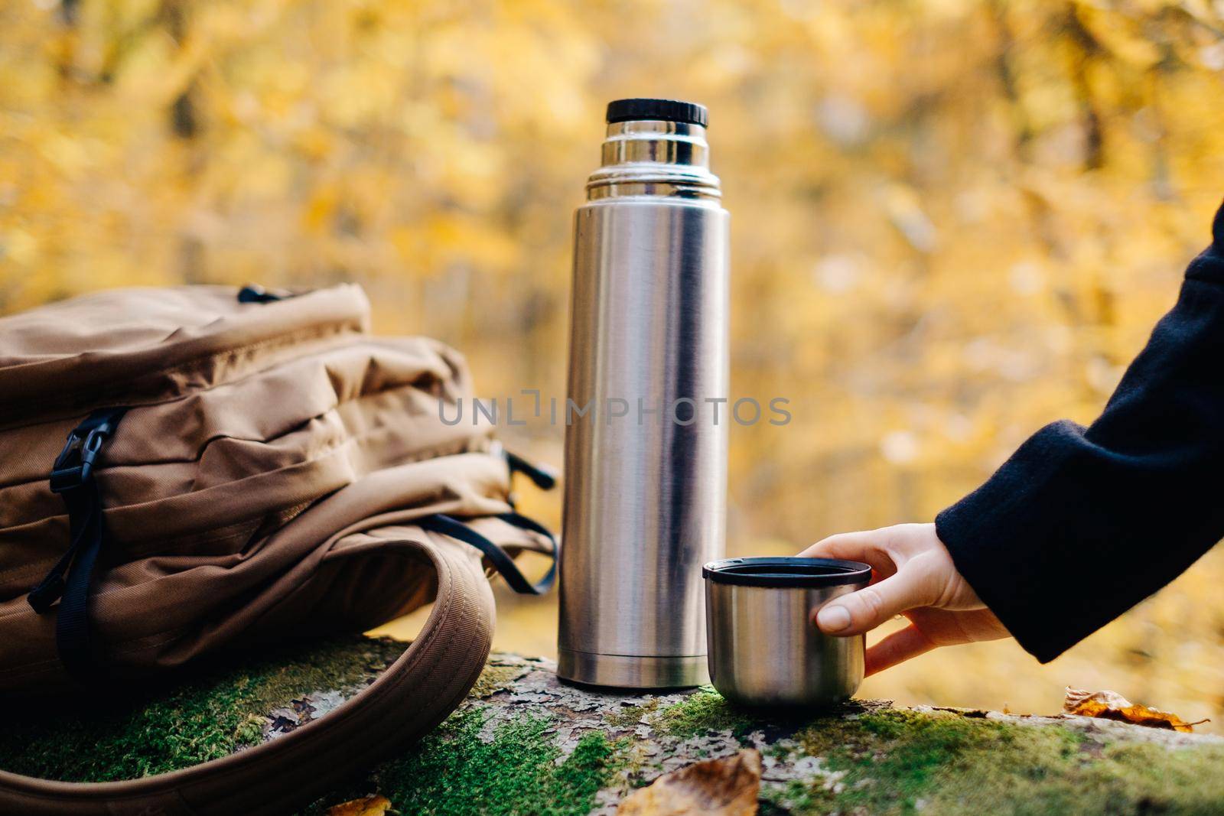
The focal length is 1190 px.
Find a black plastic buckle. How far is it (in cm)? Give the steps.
Location: (79, 456)
Edges: (53, 492), (107, 418)
Apparent size = sqrt((107 - 53)^2 + (492 - 418)^2) = 92 px
True size: about 4.4 cm
Distance from the camera = focal length * true size / apparent size = 1190 * 4.4 / 92 = 56.9 cm
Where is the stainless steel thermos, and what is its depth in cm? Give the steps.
Location: (646, 403)
Edges: (632, 687), (661, 99)
Apparent size = sqrt((661 - 632)^2 + (687 - 99)^2) = 589 px
True size: about 29.4 cm
Distance from the camera = focal length * true size / apparent size = 1190 * 29.4 / 589 = 59.4 cm
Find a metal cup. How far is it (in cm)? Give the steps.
Location: (780, 630)
Edges: (717, 562), (842, 699)
Apparent size = sqrt((842 - 717)^2 + (699 - 562)^2) = 185 px
True size: about 8.2 cm
Distance from the camera = focal length * true size / apparent size = 1190 * 8.2 / 185 = 52.7 cm
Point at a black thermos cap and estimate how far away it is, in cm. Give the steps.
Location: (656, 110)
Edges: (609, 109), (707, 114)
Apparent size = sqrt((707 - 609)^2 + (114 - 109)^2) = 98 px
True size: about 5.0 cm
Distance from the camera = focal length * true size / apparent size = 1190 * 5.0 / 98 = 60.7 cm
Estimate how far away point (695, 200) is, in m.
0.602
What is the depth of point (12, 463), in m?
0.594
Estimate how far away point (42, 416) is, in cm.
60.4
